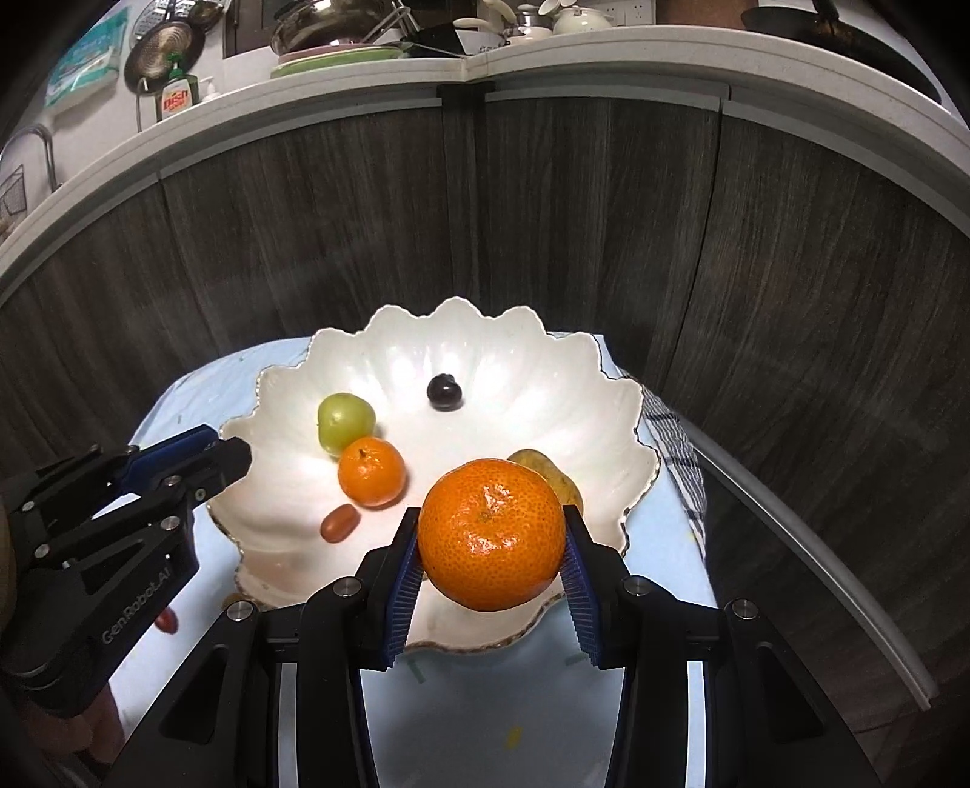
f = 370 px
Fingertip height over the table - 10 cm
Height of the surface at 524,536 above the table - 13 cm
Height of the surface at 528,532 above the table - 13 cm
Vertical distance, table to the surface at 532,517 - 13 cm
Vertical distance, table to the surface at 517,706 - 0 cm
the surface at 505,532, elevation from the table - 14 cm
